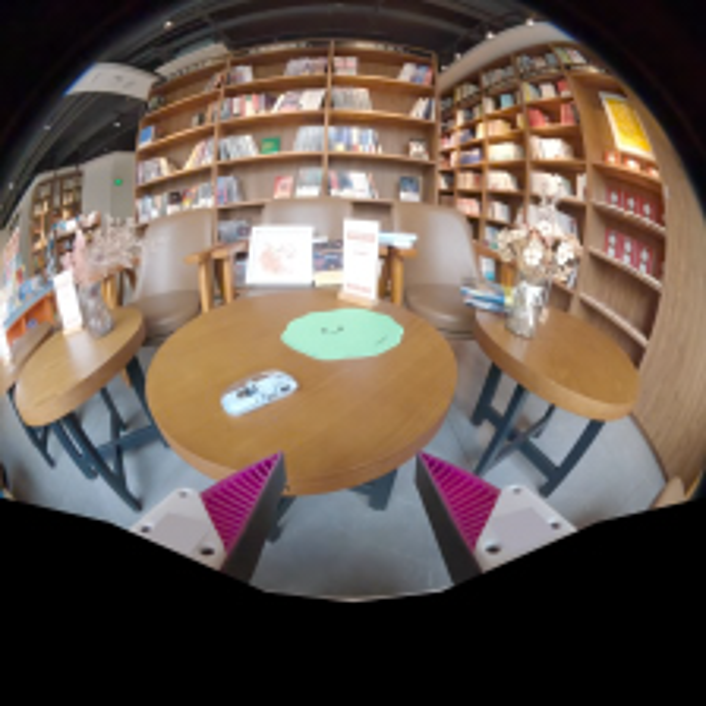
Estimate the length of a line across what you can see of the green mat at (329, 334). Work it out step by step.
Actual size ≈ 25.0 cm
Endpoints: (282, 334), (401, 334)
Size in pixels = 401 − 282 = 119 px
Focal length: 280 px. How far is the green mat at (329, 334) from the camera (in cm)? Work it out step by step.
Distance = focal length × actual size ÷ size in pixels = 280 × 25.0 ÷ 119 = 58.8 cm
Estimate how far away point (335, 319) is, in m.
0.62
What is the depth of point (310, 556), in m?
0.59
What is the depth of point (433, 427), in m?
0.36
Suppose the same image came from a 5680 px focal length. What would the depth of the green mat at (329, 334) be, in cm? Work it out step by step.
Distance = focal length × actual size ÷ size in pixels = 5680 × 25.0 ÷ 119 = 1193.3 cm
